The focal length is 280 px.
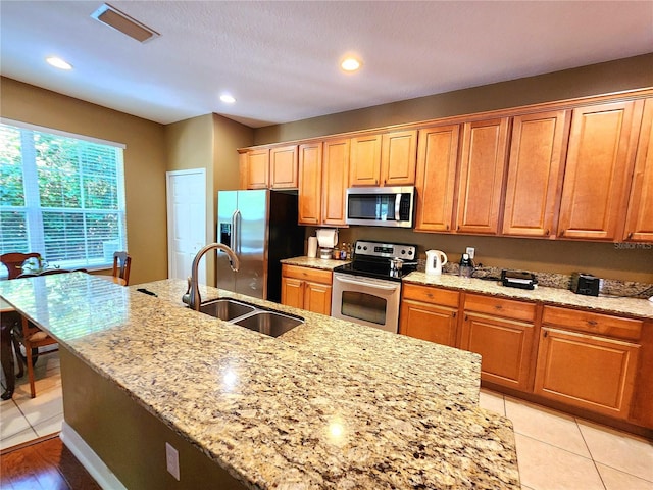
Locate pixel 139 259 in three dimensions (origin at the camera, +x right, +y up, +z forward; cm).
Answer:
(-274, -22, 412)

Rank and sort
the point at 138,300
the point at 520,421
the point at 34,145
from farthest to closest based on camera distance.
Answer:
1. the point at 34,145
2. the point at 520,421
3. the point at 138,300

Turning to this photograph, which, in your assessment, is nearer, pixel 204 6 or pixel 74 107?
pixel 204 6

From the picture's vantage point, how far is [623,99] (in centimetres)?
200

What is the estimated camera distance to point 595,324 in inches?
76.5

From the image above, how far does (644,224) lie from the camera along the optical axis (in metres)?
2.00

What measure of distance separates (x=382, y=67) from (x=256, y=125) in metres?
2.25

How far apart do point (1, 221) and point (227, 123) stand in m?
2.62

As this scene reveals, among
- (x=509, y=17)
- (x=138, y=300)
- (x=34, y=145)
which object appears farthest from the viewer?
(x=34, y=145)

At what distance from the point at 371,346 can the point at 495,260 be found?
2187 mm

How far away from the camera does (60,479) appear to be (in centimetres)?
148

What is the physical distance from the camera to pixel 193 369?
0.85 meters

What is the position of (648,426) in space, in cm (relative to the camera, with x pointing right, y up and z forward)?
(213, -120, 187)

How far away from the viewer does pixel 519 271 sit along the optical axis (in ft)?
8.59

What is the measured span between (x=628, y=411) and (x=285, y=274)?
3020 mm

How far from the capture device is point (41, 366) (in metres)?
2.59

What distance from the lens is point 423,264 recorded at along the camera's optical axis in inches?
119

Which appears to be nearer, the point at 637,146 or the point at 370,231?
the point at 637,146

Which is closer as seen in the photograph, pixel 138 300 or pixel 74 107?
pixel 138 300

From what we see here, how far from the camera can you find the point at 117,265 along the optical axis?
3.44 meters

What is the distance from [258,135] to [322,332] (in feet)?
12.2

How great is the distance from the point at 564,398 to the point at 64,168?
541cm

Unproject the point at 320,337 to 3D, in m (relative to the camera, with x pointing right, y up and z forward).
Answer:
(-0.02, -0.40, 1.21)
